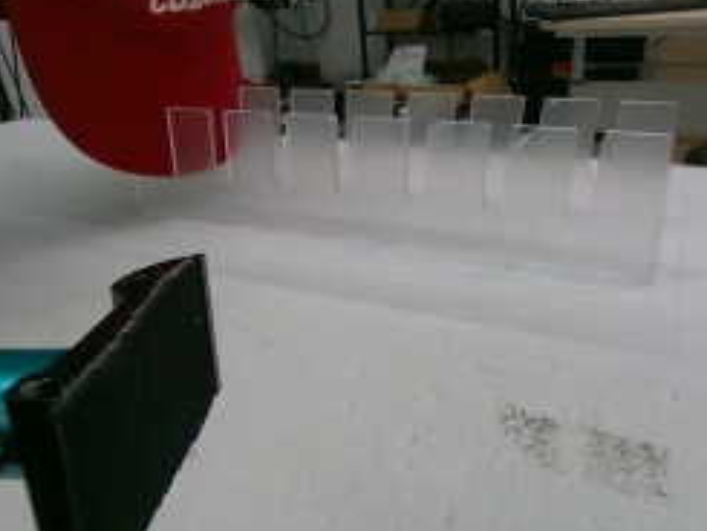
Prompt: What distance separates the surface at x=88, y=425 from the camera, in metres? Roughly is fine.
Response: roughly 0.07 metres

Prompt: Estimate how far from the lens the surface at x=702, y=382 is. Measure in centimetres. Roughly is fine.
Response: roughly 21 centimetres

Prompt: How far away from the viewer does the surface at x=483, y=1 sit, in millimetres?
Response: roughly 3063 millimetres

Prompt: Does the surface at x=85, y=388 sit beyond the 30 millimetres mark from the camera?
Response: yes

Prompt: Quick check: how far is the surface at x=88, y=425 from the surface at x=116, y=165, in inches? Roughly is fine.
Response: roughly 13 inches

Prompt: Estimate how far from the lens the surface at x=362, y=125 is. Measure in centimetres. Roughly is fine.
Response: roughly 31 centimetres

